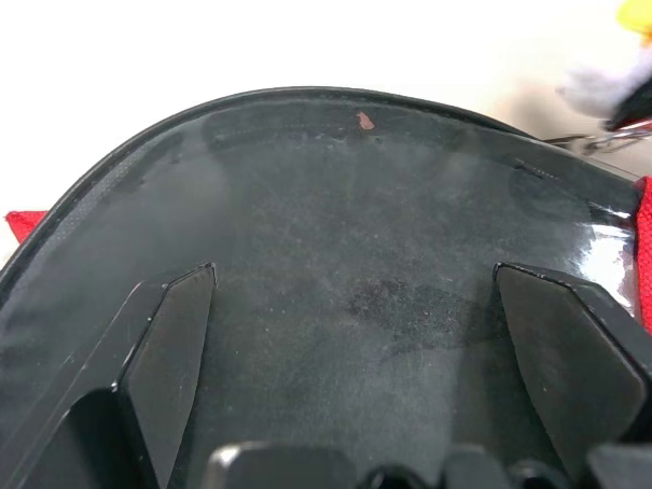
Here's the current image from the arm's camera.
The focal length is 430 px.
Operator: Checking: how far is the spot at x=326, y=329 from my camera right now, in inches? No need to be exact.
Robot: 4 in
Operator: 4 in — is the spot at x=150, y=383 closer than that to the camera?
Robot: yep
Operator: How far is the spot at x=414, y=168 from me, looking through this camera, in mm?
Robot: 131 mm
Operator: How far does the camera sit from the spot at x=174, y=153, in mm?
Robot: 125 mm
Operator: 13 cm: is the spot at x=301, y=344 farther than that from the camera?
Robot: nope
